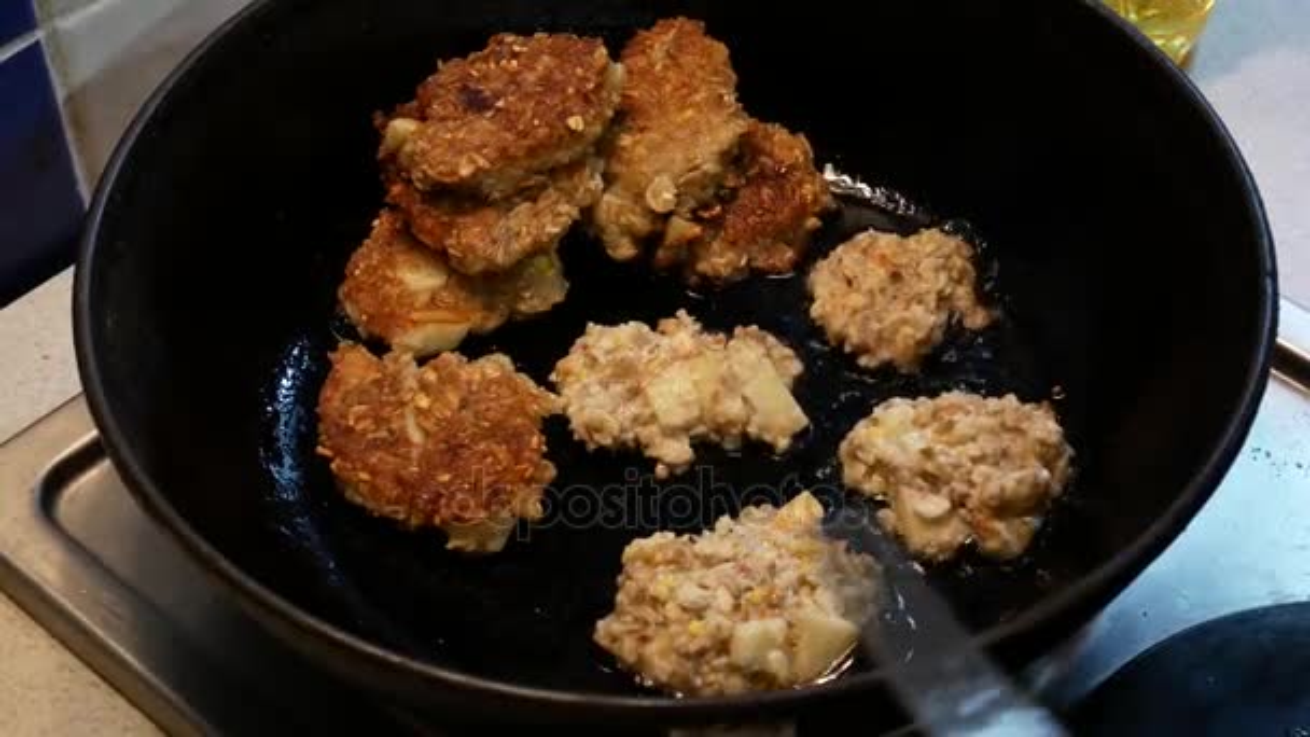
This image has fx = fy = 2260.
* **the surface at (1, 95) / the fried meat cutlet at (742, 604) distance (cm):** 24
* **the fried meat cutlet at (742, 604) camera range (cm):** 53
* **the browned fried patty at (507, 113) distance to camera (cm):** 59
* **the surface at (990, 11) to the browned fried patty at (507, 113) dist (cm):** 13
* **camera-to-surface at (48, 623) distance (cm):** 55
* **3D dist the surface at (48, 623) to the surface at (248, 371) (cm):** 9
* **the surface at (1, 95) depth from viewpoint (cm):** 60
